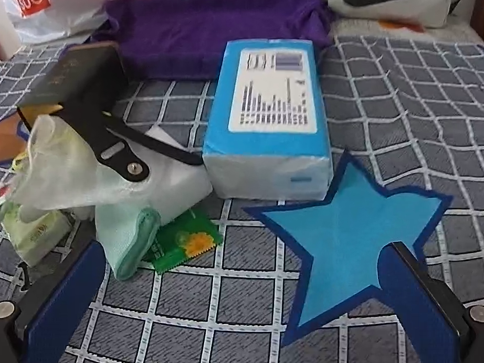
(1) How much is the width of the blue tissue pack at [265, 146], in cm? A rough figure will do. Write numbers in words.
Solution: nine centimetres
(2) Checking: how far is the purple cloth at [175, 35] from the grey checked bedspread at [449, 118], in cm? A rough figure will do. Write numbers in words.
Solution: thirty-nine centimetres
